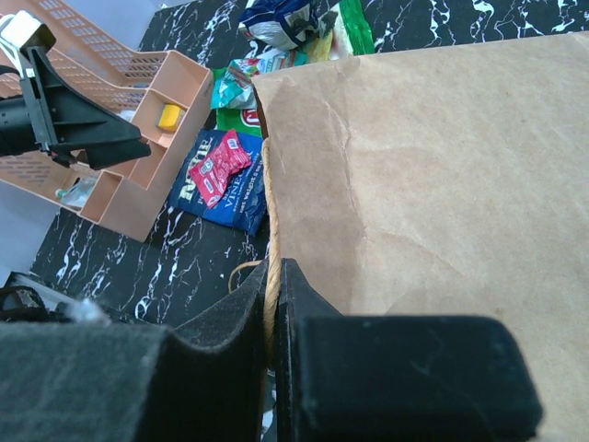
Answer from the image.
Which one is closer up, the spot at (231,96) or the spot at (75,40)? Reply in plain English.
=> Depth-wise, of the spot at (231,96) and the spot at (75,40), the nearer is the spot at (231,96).
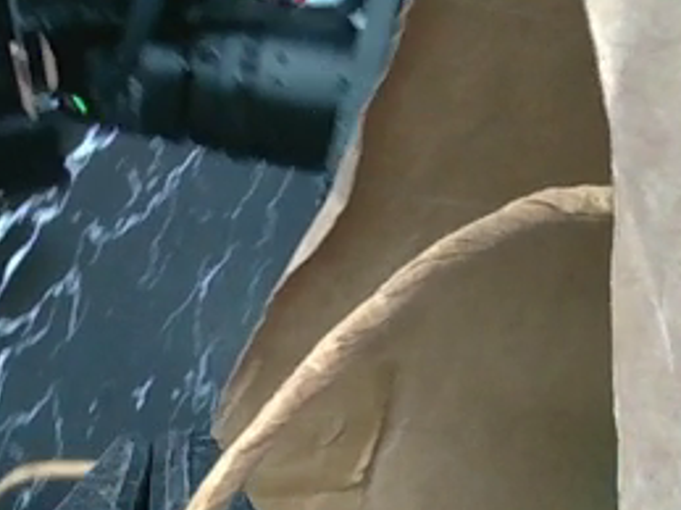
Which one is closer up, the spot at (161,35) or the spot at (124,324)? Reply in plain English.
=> Depth-wise, of the spot at (161,35) and the spot at (124,324), the nearer is the spot at (161,35).
